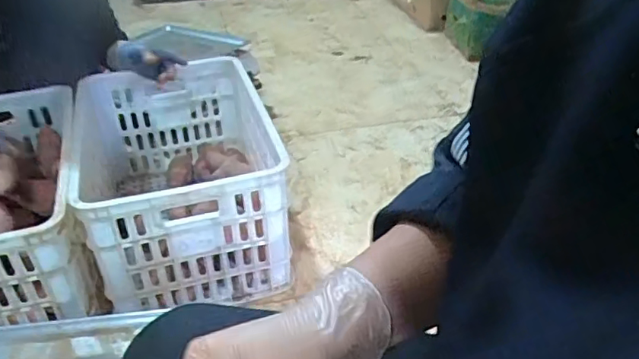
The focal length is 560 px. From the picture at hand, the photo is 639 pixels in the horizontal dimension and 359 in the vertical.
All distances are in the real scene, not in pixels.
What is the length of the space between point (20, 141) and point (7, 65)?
0.155 metres

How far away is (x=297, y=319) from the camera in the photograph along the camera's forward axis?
0.320 meters

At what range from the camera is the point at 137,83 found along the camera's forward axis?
44.93 inches

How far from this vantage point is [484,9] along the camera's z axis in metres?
1.626

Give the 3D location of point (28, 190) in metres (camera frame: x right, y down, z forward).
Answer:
(-0.528, 0.020, 1.014)

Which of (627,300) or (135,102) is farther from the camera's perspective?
(135,102)

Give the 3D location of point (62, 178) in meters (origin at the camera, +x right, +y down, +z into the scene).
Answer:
(-0.384, -0.002, 0.835)

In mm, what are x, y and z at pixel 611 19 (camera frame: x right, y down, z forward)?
(109, -60, 209)

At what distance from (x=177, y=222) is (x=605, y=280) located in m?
0.740

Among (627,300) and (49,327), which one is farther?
(49,327)

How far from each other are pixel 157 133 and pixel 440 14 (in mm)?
1051

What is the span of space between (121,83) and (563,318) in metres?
1.051

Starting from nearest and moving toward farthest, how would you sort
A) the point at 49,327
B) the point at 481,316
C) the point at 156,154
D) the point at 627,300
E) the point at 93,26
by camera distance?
1. the point at 627,300
2. the point at 481,316
3. the point at 49,327
4. the point at 93,26
5. the point at 156,154

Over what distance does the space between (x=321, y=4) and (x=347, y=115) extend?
2.453 feet

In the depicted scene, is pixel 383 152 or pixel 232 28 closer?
pixel 383 152

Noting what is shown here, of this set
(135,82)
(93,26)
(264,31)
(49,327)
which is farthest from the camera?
(264,31)

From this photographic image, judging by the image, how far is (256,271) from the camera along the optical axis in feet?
3.276

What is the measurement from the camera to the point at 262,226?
0.945 m

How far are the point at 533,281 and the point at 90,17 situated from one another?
976 millimetres

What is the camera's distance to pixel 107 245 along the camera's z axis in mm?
847

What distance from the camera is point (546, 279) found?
224 mm

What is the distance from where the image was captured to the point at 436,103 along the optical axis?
1613 mm

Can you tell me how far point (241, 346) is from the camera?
30.6 centimetres
